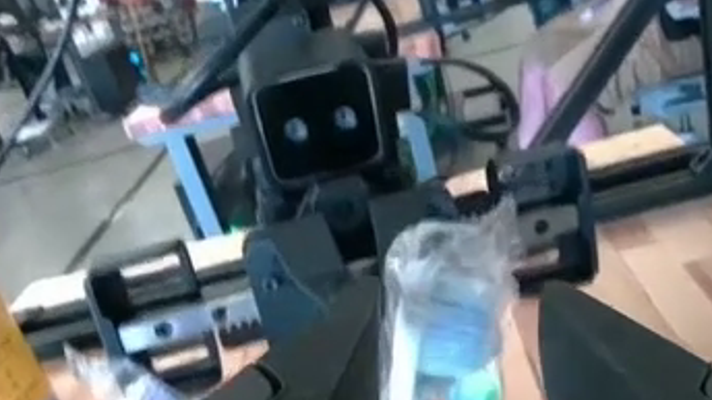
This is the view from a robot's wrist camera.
Question: Find the distance between the point at (x=23, y=398) and the camera.
Answer: 0.53 m.

Question: Find the distance between the point at (x=704, y=7) and the camera.
Answer: 0.50 m.

Question: Find the distance between the point at (x=636, y=106) and the camera.
Answer: 1.81 m.

